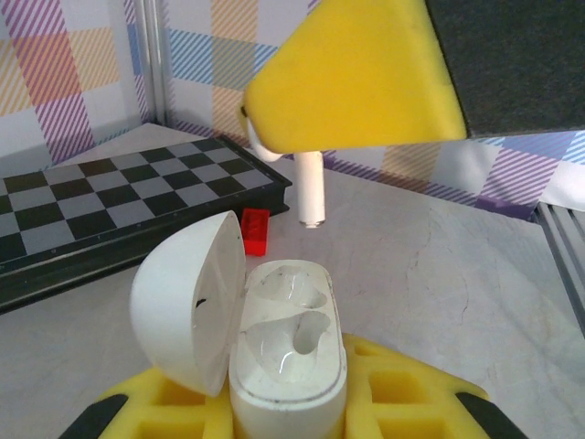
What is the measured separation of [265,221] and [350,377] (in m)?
0.370

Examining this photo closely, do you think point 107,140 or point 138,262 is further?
point 107,140

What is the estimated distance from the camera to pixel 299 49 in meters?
0.063

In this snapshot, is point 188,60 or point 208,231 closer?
point 208,231

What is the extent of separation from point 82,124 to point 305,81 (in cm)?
64.8

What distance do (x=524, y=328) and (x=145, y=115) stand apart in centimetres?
73.0

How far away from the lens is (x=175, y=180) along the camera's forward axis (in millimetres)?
453

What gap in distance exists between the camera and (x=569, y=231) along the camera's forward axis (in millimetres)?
523

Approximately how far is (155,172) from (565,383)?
0.489 meters

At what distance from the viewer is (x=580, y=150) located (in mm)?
535

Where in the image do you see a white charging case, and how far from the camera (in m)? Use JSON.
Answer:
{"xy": [288, 352], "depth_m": 0.064}

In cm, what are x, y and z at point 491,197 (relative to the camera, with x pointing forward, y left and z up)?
(61.6, -35.2, 4.1)

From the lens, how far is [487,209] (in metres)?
0.629

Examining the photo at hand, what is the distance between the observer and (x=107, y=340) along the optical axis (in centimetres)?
30.6

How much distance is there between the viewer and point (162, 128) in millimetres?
687

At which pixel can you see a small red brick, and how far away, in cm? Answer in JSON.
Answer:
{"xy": [255, 230], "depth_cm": 41.6}

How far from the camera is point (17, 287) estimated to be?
1.033 ft

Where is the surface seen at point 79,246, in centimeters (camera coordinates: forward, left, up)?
(33.8, 19.7, -2.4)

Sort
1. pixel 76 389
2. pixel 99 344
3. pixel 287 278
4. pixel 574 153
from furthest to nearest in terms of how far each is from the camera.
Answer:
pixel 574 153 > pixel 99 344 > pixel 76 389 > pixel 287 278
